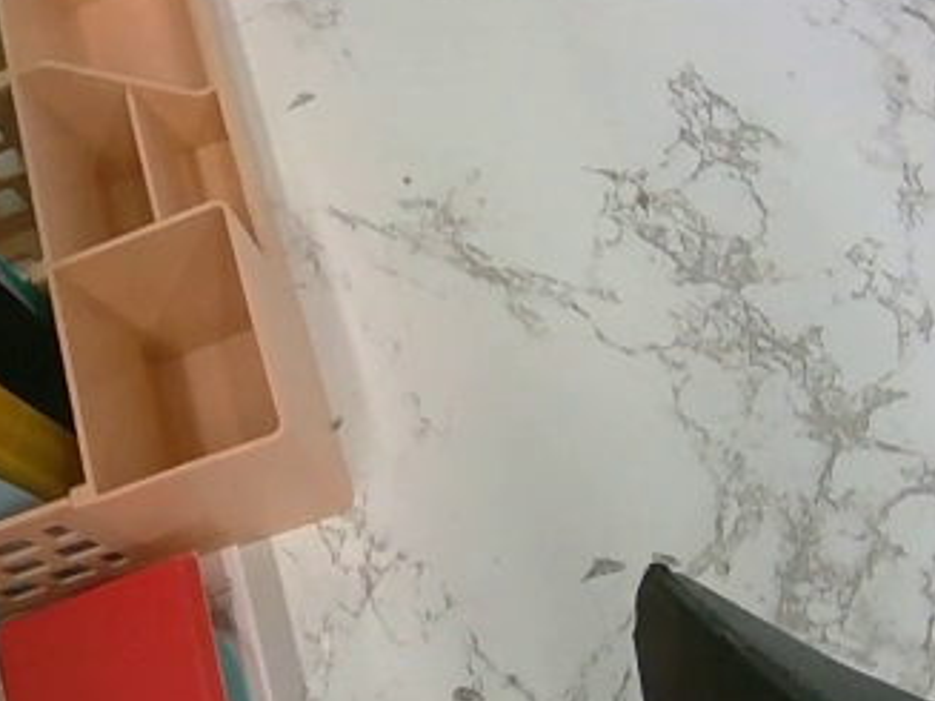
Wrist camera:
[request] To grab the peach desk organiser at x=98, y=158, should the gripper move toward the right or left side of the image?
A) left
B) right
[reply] A) left
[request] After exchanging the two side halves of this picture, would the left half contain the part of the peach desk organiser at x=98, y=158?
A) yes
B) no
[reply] B) no
